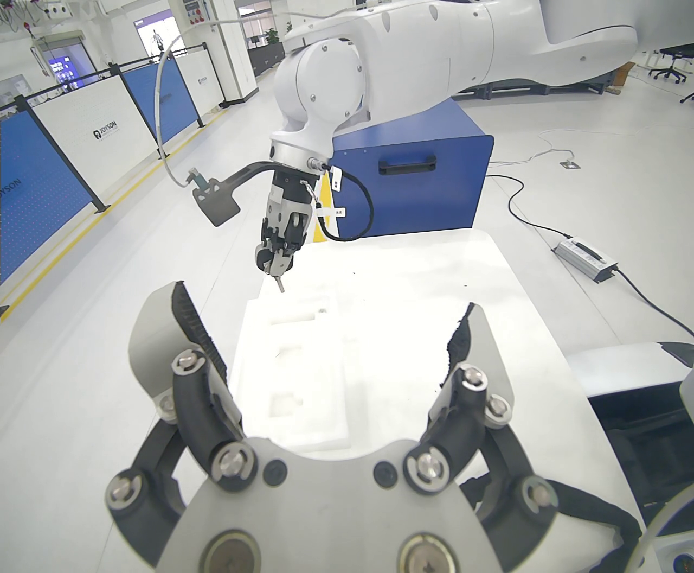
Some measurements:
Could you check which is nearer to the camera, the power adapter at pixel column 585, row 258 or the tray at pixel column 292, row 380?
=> tray
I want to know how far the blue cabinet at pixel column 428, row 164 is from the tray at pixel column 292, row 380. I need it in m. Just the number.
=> 0.585
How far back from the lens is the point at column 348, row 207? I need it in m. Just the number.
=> 0.754
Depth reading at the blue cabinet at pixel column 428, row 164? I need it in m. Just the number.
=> 0.629
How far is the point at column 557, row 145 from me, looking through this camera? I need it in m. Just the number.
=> 2.262
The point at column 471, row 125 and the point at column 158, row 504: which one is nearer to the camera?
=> point at column 158, row 504
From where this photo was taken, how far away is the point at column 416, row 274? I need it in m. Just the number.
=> 0.617
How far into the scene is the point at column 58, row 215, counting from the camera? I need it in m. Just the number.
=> 2.372
